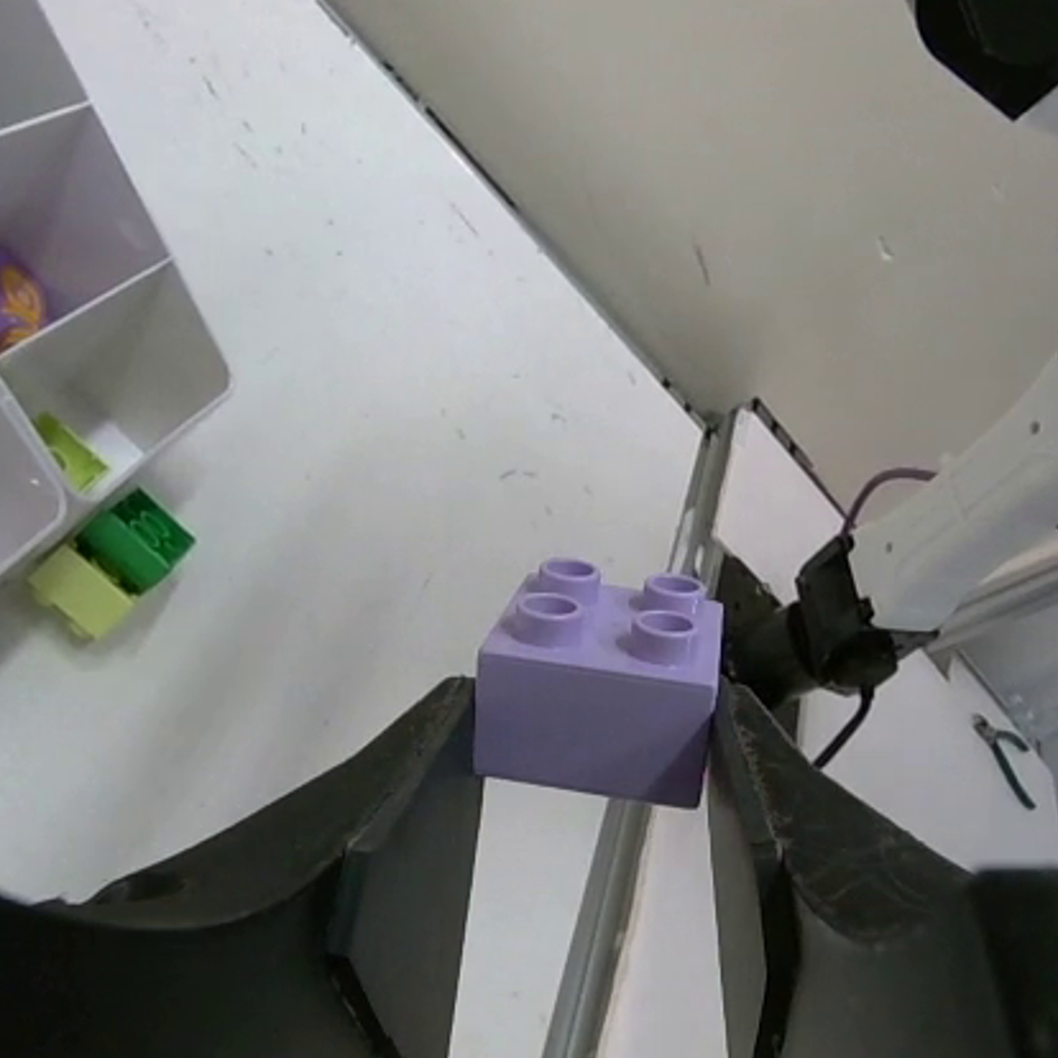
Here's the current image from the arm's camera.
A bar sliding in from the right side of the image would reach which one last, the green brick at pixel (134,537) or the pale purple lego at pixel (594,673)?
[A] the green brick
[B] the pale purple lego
A
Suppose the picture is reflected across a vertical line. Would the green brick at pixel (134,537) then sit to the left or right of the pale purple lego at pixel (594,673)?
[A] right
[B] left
A
